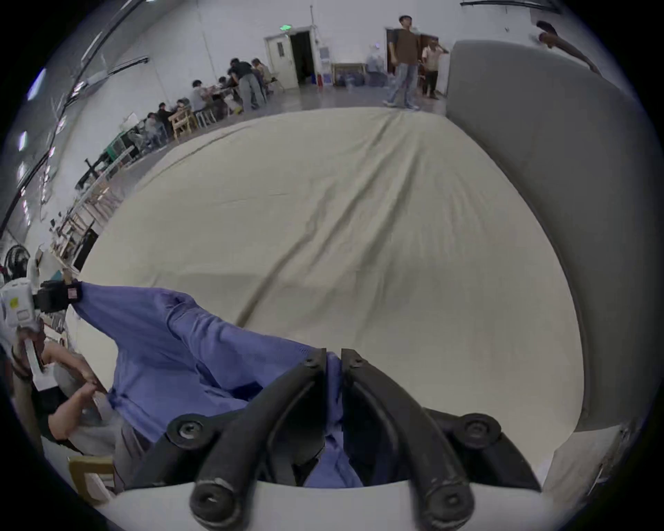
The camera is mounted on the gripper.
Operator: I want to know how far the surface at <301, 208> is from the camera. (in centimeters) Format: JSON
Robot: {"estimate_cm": 40.9}
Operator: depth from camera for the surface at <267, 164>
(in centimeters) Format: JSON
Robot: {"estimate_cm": 54.3}
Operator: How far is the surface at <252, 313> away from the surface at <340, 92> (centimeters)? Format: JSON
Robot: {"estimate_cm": 540.7}
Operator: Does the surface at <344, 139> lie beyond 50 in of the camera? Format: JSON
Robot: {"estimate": false}
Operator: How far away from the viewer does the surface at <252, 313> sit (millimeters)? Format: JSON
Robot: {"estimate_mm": 295}
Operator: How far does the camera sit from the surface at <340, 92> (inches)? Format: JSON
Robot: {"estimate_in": 139.9}
